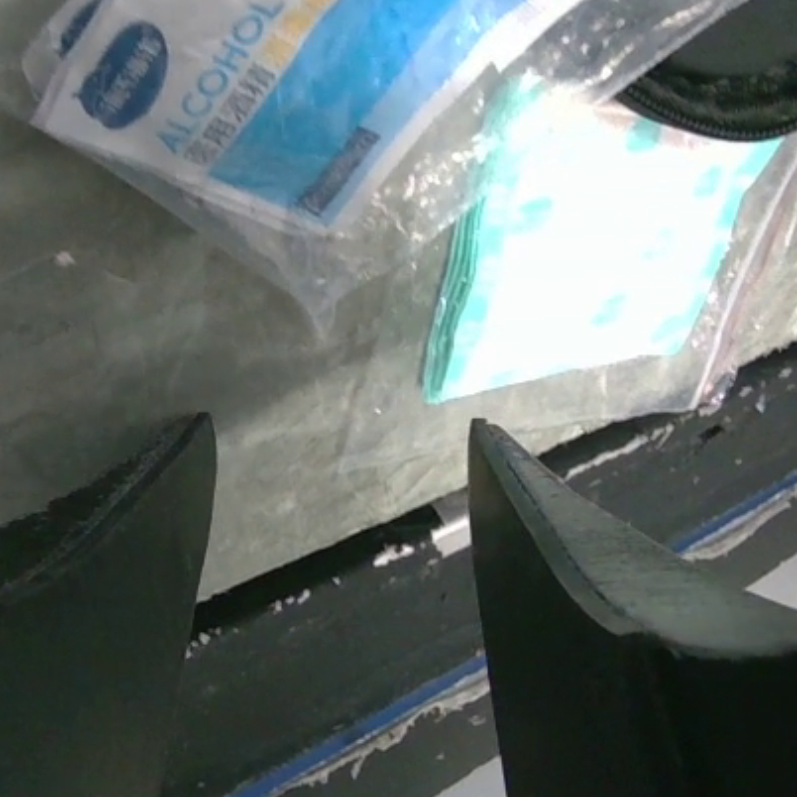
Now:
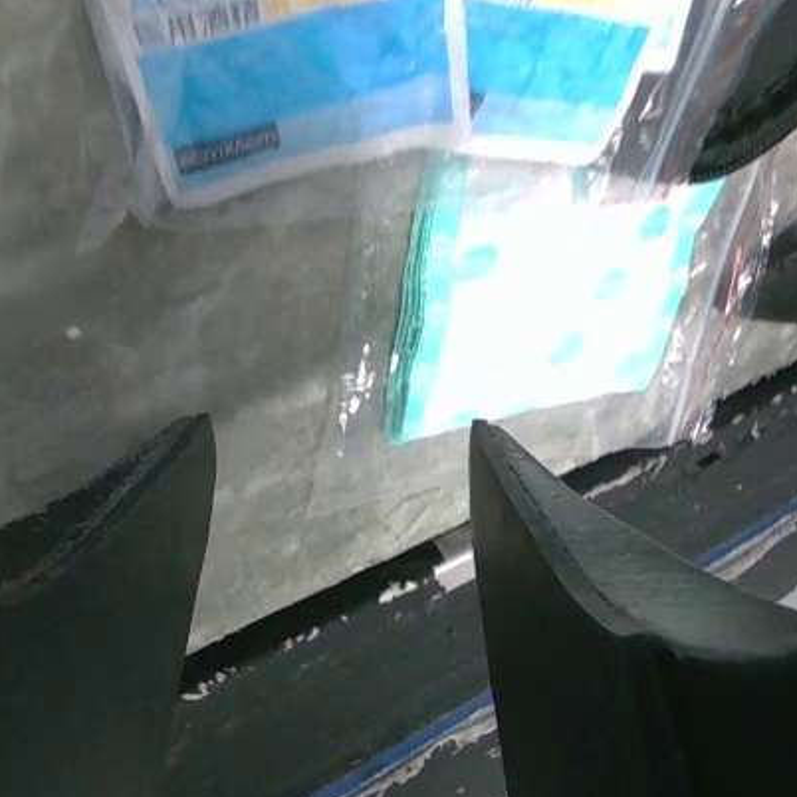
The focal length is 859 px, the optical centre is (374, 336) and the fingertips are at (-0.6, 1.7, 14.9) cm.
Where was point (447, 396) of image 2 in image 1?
[489, 354]
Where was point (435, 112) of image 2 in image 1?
[499, 3]
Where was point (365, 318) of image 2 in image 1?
[415, 266]
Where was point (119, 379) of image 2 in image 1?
[114, 314]
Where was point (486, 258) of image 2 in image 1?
[541, 211]
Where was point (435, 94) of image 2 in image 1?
out of view
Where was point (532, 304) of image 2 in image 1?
[579, 260]
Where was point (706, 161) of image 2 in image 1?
[766, 117]
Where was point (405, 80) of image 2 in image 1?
[449, 2]
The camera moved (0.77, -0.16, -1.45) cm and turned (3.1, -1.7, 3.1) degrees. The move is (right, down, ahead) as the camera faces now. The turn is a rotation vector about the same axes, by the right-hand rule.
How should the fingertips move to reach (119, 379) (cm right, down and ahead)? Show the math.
In image 1: (114, 314)
Lens distortion: small
Corrected for the turn = (114, 314) rotated by (-3.1, 1.7, -3.1) degrees = (142, 374)
Disparity in x = 142 − 119 = 23 px
Pixels from centre = 142 − 374 = -232 px
Depth = (focal length × move right − pixels from centre × move ahead) / disparity = (859 × 0.77 − (-232) × (-1.45)) / 23 = (661.43 − 336.4) / 23 = 325.03 / 23 = 14.1 cm
Right of the camera = (x − centre x) × depth / focal length = (119 − 374) × 14.1 / 859 = -4.2 cm
Down from the camera = (y − centre y) × depth / focal length = (379 − 336) × 14.1 / 859 = 0.7 cm
From the fingertips = (right, down, depth) − fingertips = (-4.2, 0.7, 14.1) − (-0.6, 1.7, 14.9) = (-3.6, -1.0, -0.8) cm
Is that point where the fingertips would close? maybe
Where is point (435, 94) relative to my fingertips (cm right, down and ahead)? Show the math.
In image 1: out of view, so can't triangulate
Estimated depth ≈ 13.5 cm
Right of the camera = (x − centre x) × depth / focal length = (435 − 374) × 13.5 / 859 = 1.0 cm
Down from the camera = (y − centre y) × depth / focal length = (94 − 336) × 13.5 / 859 = -3.8 cm
From the fingertips = (right, down, depth) − fingertips = (1.0, -3.8, 13.5) − (-0.6, 1.7, 14.9) = (1.6, -5.5, -1.4) cm
Is that point where the fingertips would close? no
